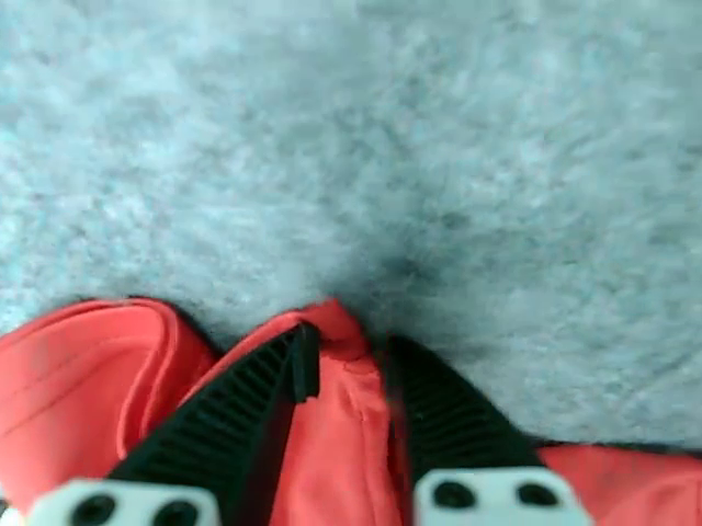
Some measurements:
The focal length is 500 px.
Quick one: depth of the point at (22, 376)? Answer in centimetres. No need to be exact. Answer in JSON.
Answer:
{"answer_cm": 15}
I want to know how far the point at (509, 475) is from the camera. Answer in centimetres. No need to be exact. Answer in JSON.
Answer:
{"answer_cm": 8}
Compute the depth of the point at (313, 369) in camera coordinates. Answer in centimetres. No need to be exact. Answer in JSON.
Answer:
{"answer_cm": 12}
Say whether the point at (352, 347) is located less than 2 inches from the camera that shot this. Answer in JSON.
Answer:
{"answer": false}
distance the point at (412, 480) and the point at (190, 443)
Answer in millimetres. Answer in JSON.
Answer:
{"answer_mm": 39}
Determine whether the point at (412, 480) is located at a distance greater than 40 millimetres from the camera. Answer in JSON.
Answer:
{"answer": true}
